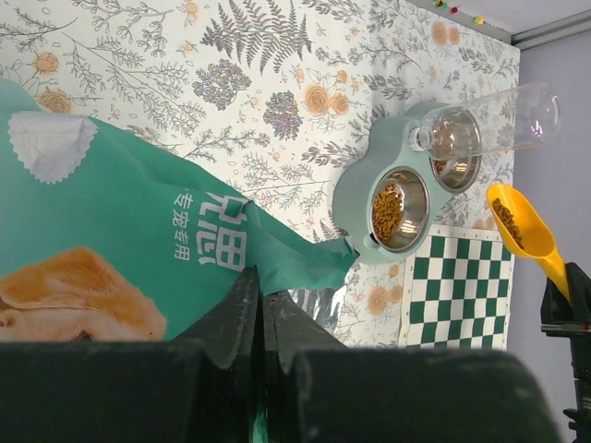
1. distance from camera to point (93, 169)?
Point (93, 169) sits about 6.4 in away.
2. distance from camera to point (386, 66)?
Point (386, 66) sits about 24.1 in away.
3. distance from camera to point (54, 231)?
Point (54, 231) sits about 6.2 in away.
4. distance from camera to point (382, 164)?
Point (382, 164) sits about 22.0 in away.
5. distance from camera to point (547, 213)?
Point (547, 213) sits about 32.2 in away.
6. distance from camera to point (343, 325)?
Point (343, 325) sits about 23.2 in away.
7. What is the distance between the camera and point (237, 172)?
Point (237, 172) sits about 18.8 in away.
